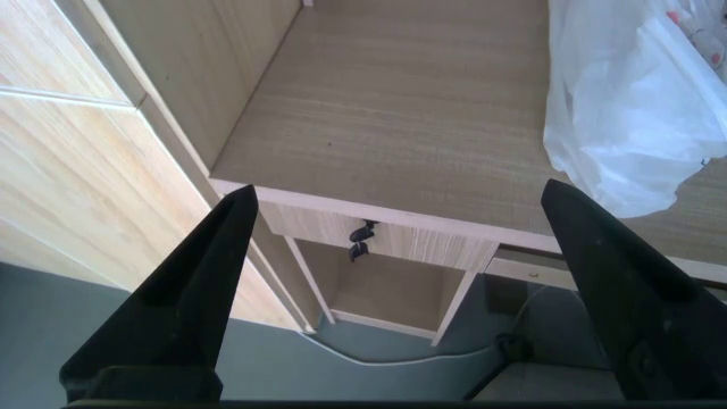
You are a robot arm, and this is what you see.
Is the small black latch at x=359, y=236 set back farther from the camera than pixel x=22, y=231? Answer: Nope.
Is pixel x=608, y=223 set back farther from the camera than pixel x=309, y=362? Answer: Nope.
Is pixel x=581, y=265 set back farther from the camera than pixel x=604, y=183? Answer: Nope.
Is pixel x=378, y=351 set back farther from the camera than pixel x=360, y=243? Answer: Yep.
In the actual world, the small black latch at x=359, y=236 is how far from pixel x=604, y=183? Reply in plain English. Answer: roughly 229 millimeters
